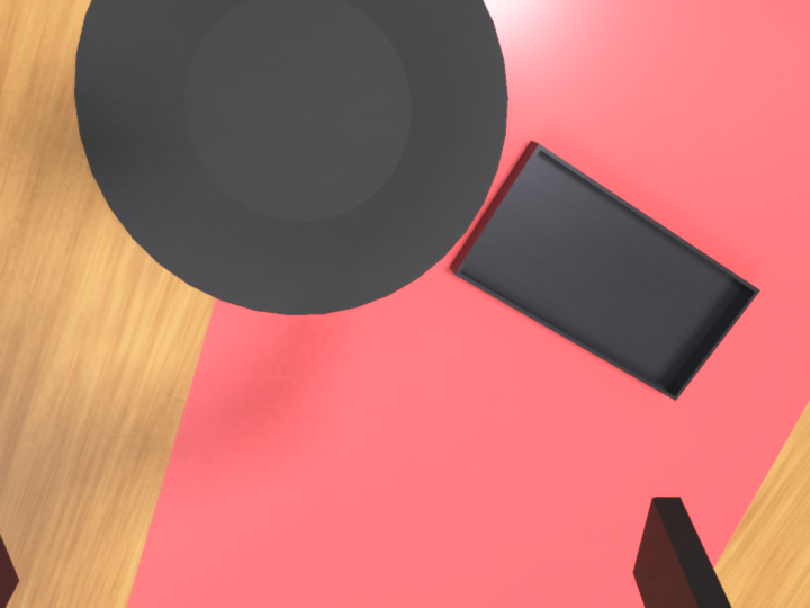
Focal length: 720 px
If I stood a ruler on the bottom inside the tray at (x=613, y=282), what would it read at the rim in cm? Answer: 0.9
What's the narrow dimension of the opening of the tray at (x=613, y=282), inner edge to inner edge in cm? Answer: 5.7
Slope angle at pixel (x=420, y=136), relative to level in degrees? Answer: 29
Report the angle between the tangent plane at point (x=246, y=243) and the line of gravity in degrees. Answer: 60
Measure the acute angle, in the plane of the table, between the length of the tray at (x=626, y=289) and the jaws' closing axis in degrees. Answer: 32
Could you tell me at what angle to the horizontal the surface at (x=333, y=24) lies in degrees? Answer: 0
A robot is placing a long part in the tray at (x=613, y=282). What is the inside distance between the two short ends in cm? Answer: 11.8
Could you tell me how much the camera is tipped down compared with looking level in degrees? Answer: 68
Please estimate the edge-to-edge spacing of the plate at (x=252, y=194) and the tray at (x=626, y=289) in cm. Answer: 1.4
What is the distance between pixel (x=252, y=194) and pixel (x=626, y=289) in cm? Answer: 16.2
